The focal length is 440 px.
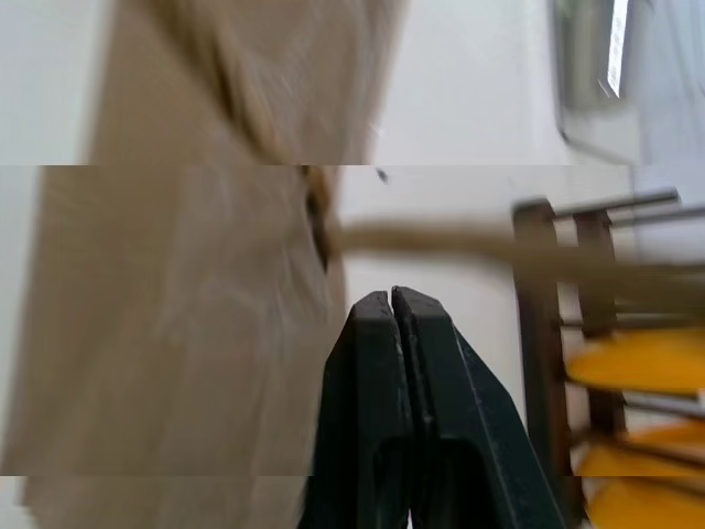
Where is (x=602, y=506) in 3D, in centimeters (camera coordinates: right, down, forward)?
(15.5, 14.7, 25.9)

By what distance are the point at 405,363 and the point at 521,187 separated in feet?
0.915

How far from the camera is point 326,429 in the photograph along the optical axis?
63mm

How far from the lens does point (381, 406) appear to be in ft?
0.206

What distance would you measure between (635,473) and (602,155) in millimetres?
284

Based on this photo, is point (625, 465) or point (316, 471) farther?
point (625, 465)

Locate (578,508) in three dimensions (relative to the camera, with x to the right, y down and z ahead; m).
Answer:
(0.149, 0.157, 0.273)

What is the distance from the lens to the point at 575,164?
1.220ft

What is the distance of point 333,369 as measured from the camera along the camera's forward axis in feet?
0.236

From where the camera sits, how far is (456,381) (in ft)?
0.214

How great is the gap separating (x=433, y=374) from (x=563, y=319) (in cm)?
26.0

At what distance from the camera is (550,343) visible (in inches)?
11.27

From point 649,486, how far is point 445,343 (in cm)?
26.0

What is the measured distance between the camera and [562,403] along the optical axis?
285 mm

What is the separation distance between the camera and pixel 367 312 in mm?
81

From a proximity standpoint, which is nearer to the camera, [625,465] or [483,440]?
[483,440]

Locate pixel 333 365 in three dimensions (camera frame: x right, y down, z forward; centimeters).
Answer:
(-0.2, 1.7, 7.3)

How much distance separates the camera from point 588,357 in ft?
0.896
